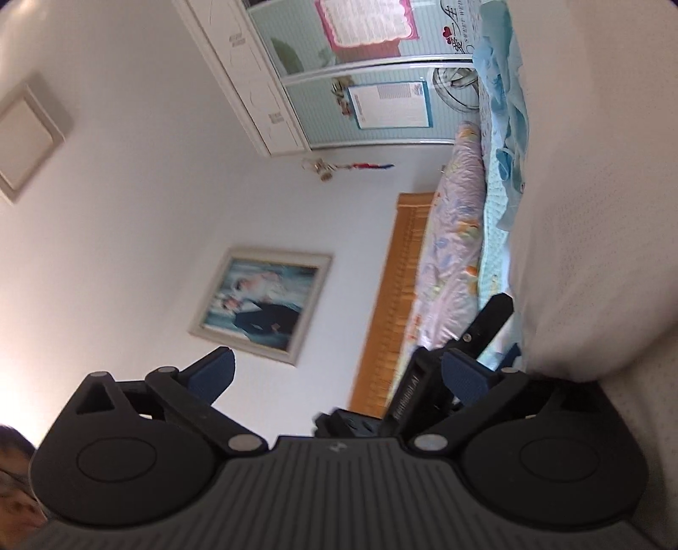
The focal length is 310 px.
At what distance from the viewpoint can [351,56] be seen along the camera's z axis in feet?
6.34

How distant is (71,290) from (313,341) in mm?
1595

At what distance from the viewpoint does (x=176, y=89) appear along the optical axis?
6.332ft

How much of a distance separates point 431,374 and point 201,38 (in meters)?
2.91

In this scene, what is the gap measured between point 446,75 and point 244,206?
6.444 feet

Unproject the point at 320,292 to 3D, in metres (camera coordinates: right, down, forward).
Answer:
(-0.113, 0.115, 1.962)

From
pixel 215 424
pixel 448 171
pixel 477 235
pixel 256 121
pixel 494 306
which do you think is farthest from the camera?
pixel 256 121

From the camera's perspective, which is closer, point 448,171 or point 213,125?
point 448,171

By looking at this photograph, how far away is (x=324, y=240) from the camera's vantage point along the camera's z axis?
2.18 m

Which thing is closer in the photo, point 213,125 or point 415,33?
point 415,33

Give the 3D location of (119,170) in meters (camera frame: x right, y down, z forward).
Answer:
(-1.484, -0.699, 1.680)

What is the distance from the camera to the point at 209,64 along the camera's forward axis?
212.3 cm

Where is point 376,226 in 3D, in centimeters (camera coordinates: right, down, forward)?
(25.5, -31.8, 212.4)

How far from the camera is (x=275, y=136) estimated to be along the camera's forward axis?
2803mm

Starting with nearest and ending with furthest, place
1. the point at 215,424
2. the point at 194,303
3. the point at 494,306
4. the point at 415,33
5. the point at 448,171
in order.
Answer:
the point at 215,424
the point at 494,306
the point at 448,171
the point at 415,33
the point at 194,303

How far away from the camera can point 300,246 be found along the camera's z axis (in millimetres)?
2212

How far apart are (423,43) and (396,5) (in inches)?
13.40

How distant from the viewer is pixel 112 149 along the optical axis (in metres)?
1.59

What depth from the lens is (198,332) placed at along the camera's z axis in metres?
2.04

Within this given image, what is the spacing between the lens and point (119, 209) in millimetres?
1740

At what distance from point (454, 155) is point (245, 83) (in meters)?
2.01

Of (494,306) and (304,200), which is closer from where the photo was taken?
(494,306)

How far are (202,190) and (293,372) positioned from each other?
1.67 metres
